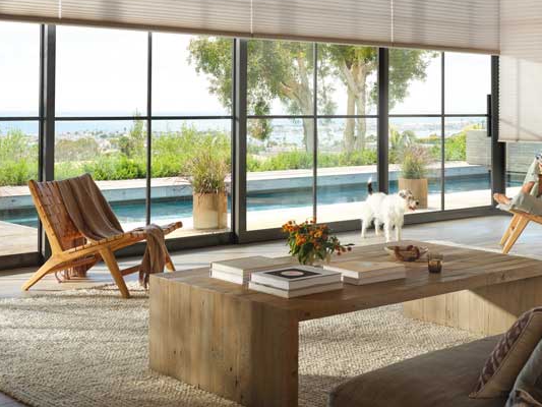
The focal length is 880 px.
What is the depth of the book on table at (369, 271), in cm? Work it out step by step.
Endpoints: (322, 267), (405, 267)
True size ≈ 38.6 cm
Size in the image = 405 − 322 = 83 px
Distance = focal length × true size ÷ size in the image = 880 × 38.6 ÷ 83 = 409.3 cm
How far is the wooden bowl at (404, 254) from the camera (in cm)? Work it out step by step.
Endpoints: (387, 251), (427, 251)
True size ≈ 21.1 cm
Size in the image = 427 − 387 = 40 px
Distance = focal length × true size ÷ size in the image = 880 × 21.1 ÷ 40 = 464.2 cm
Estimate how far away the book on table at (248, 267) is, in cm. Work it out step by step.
Endpoints: (210, 275), (290, 264)
True size ≈ 37.5 cm
Size in the image = √((290 − 210)² + (275 − 264)²) = 81 px
Distance = focal length × true size ÷ size in the image = 880 × 37.5 ÷ 81 = 407.4 cm
